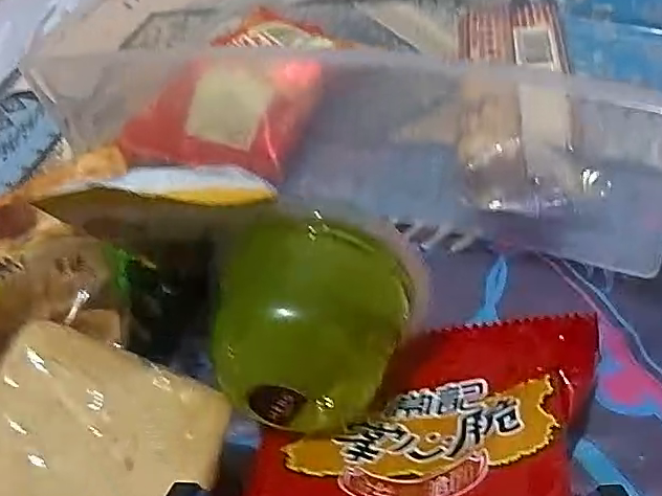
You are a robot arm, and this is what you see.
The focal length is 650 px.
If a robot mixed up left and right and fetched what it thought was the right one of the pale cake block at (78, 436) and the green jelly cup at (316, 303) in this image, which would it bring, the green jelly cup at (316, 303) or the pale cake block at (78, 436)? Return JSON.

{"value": "the pale cake block"}

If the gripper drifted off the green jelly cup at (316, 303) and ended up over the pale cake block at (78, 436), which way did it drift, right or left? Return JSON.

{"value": "left"}

